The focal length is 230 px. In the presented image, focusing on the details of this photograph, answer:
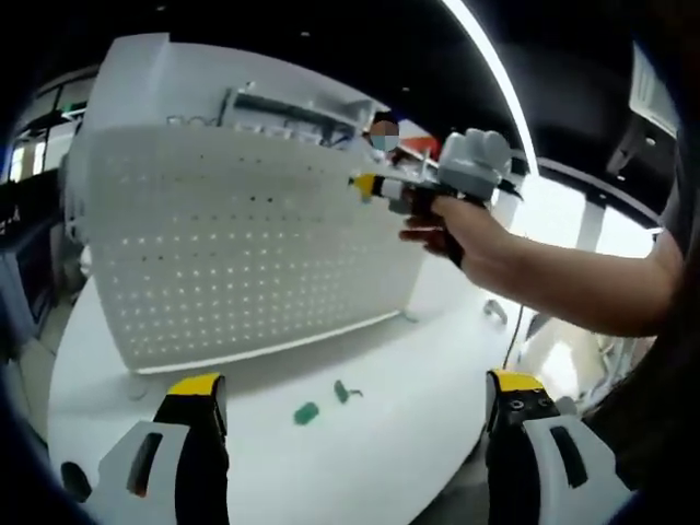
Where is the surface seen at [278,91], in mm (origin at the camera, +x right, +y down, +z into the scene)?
(-902, -2115, 2096)

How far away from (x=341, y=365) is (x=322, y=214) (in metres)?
0.283

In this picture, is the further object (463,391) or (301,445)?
(463,391)

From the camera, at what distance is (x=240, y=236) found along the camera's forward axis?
29.3cm

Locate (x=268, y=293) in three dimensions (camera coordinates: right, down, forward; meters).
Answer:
(-0.138, 0.043, 0.360)

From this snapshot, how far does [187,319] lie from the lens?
0.915 ft

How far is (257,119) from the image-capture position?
2.086 m

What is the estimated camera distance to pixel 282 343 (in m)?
0.426

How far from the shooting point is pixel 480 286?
201 millimetres

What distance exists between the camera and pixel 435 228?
0.844ft

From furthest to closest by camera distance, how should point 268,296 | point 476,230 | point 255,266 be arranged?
point 268,296
point 255,266
point 476,230

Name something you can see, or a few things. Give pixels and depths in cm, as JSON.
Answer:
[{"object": "white perforated mounting plate", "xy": [241, 263], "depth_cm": 30.9}, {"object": "round white table", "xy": [362, 459], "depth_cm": 24.1}]

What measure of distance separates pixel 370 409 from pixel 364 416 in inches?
0.74

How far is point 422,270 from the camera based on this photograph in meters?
1.113

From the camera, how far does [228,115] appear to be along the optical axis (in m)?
1.499

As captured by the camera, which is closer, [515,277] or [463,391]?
[515,277]

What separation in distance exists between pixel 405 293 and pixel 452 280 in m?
0.539

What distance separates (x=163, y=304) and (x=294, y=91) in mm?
3017
